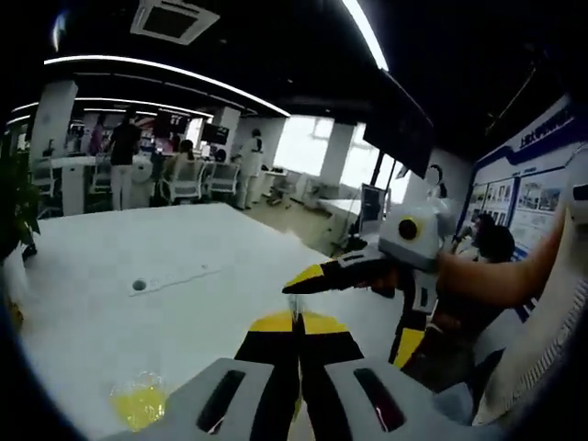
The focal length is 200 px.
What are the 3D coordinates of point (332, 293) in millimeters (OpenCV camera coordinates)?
(109, 232, 582)

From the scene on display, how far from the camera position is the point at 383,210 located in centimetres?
107.5

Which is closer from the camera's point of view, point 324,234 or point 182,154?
point 182,154

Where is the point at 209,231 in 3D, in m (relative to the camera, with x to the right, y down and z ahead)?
(-0.377, 0.046, 0.770)

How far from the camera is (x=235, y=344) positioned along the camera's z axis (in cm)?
31.8

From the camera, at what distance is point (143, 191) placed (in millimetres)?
2293

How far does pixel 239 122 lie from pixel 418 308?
752.5 cm

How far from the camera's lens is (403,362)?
9.8 centimetres

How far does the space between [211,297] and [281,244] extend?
0.45 metres

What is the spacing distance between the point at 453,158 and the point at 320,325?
4925mm

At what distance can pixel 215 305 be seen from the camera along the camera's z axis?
403mm

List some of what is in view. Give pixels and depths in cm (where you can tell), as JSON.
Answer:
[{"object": "white table", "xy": [184, 277], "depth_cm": 45.6}, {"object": "poster wall", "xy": [533, 192]}, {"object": "crinkled clear bag", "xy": [139, 404]}]

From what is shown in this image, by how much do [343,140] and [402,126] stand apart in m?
4.49

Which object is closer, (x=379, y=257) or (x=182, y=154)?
(x=379, y=257)

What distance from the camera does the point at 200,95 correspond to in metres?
4.52

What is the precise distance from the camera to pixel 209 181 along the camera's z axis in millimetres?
2902

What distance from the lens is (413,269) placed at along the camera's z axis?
0.606 feet

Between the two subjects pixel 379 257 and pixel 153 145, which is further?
pixel 153 145
